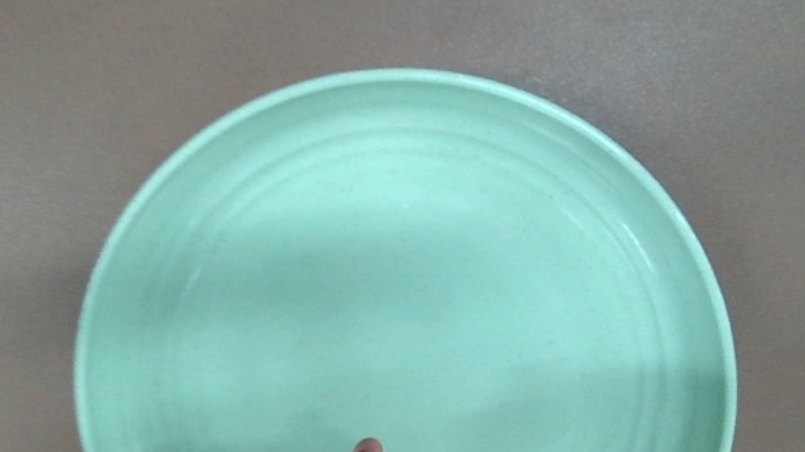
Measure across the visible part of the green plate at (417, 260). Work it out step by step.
Real span ≈ 18.9 cm
Edge pixels: (80, 334), (731, 340)
Span in the image = sqrt((731 - 80)^2 + (340 - 334)^2) = 651 px
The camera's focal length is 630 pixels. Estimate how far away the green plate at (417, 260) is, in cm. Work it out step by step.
Distance from the camera = focal length * real span / span in the image = 630 * 18.9 / 651 = 18.3 cm
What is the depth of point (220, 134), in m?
0.17
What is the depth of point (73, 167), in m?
0.20
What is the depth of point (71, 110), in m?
0.20
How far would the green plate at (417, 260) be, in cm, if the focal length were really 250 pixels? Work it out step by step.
Distance from the camera = focal length * real span / span in the image = 250 * 18.9 / 651 = 7.3 cm
